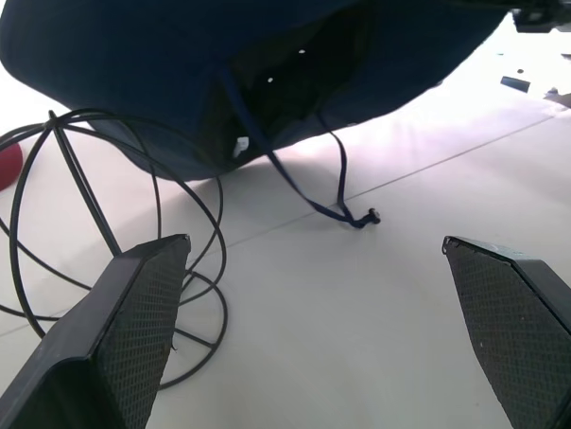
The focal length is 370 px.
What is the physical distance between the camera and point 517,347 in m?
0.072

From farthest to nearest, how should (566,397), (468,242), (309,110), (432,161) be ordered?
(432,161)
(309,110)
(468,242)
(566,397)

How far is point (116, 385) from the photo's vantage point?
0.202 ft

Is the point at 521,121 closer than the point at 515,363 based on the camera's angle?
No

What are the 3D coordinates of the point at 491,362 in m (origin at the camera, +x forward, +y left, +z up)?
(0.081, -0.045, -0.033)

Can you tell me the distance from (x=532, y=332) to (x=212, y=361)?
0.259 metres

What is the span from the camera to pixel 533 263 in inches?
2.94

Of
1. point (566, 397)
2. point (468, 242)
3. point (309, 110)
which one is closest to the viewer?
point (566, 397)

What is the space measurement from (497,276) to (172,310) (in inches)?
2.87

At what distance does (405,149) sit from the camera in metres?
0.539

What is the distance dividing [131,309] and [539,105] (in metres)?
0.814

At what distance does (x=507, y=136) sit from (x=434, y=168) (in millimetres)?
177

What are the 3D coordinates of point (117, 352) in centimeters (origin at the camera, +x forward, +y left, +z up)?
(6.2, 2.8, -2.3)

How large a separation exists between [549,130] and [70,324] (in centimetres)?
72.6

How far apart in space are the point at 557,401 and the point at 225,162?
30.2cm

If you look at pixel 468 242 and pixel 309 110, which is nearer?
pixel 468 242

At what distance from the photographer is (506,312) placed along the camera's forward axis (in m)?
0.075

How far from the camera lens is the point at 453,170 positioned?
0.494 meters

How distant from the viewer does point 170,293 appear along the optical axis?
0.286ft

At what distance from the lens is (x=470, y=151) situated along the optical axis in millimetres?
542

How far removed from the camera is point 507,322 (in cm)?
7.5

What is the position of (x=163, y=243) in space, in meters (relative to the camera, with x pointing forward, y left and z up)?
(0.087, 0.029, -0.007)

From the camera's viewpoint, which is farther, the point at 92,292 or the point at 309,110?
the point at 309,110
